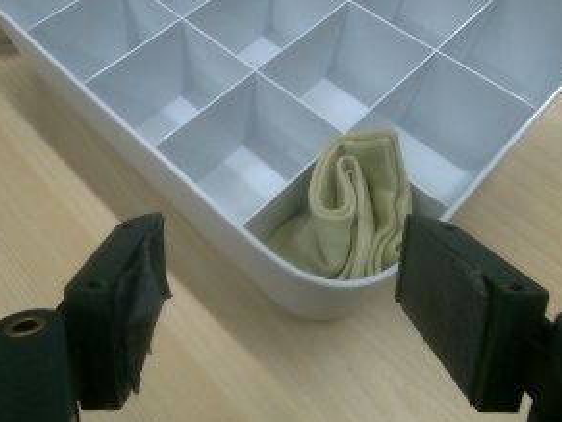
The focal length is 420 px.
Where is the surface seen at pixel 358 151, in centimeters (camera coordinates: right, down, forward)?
(3.4, -2.6, 19.0)

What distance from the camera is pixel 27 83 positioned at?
0.293 metres

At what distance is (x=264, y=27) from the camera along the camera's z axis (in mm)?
311

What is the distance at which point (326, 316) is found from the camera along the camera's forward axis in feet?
0.676

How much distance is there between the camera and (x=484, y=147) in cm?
25.5

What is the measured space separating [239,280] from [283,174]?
0.237 ft

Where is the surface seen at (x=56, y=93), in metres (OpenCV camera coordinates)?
(-0.163, -0.086, 0.290)

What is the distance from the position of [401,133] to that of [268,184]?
0.093m

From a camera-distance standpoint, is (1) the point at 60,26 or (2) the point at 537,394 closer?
(2) the point at 537,394

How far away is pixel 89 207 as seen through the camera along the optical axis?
0.811 ft

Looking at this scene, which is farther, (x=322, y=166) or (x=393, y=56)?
(x=393, y=56)

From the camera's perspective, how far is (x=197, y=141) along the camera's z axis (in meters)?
0.228

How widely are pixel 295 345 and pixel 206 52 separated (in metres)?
0.176

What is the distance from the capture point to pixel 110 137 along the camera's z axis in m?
0.232

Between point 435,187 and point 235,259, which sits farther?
point 435,187

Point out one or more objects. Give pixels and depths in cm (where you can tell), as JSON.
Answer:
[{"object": "folded cloth", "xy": [353, 218], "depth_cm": 17.4}, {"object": "white tray", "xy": [222, 230]}]

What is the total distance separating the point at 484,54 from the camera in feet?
0.966

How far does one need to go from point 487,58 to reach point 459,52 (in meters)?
0.033
